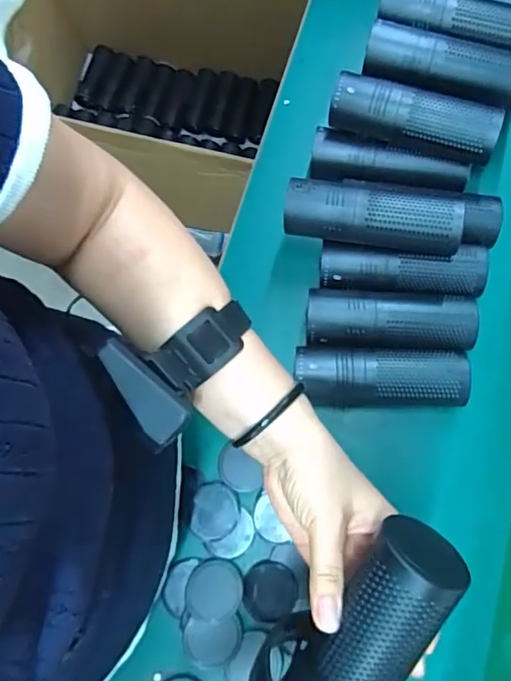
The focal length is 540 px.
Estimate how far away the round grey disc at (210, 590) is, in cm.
48.3
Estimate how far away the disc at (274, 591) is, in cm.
49.1
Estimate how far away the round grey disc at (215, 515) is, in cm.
50.3
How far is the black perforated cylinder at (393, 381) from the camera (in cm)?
51.9
